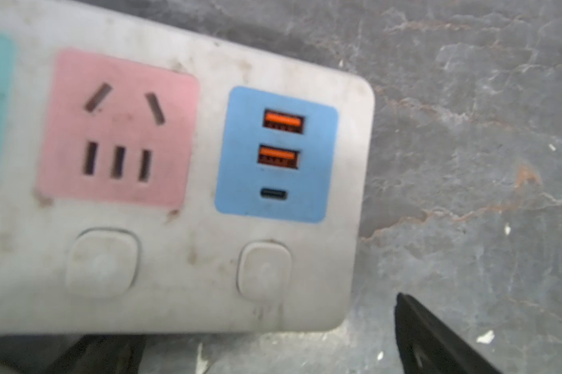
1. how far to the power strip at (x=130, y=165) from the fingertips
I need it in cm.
From the fingertips, the distance to the power strip at (x=130, y=165) comes to 6.5 cm.
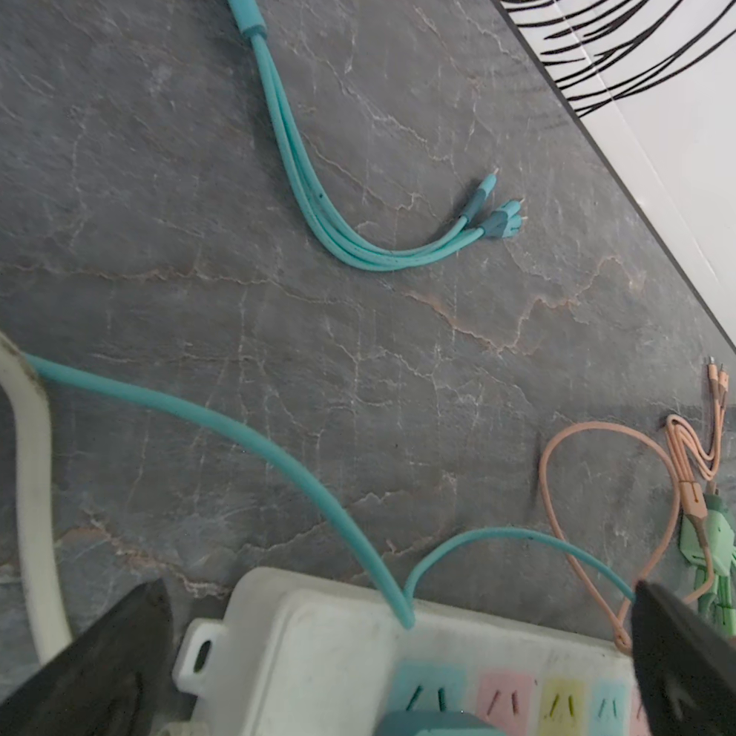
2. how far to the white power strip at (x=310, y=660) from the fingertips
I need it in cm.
From the fingertips, the distance to the white power strip at (x=310, y=660) comes to 5.2 cm.
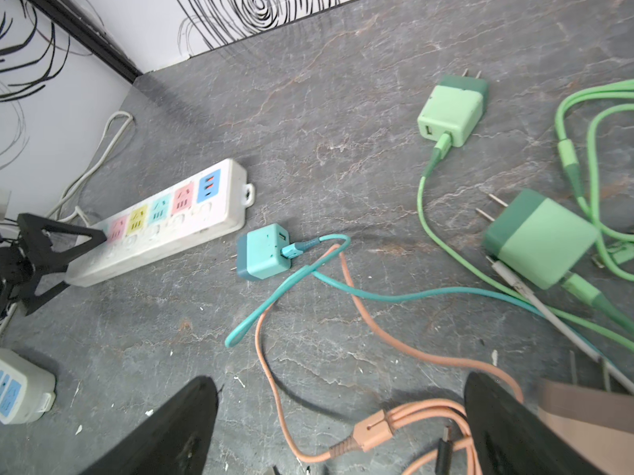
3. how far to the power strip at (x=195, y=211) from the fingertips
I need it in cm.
From the fingertips, the distance to the power strip at (x=195, y=211) comes to 27.6 cm.
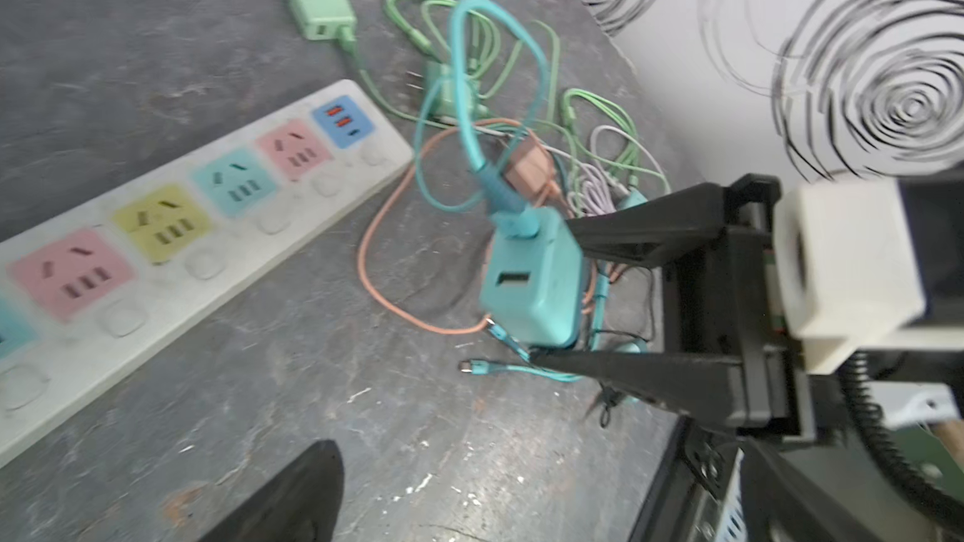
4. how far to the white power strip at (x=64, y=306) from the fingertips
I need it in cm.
From the fingertips, the distance to the white power strip at (x=64, y=306) comes to 26.1 cm.
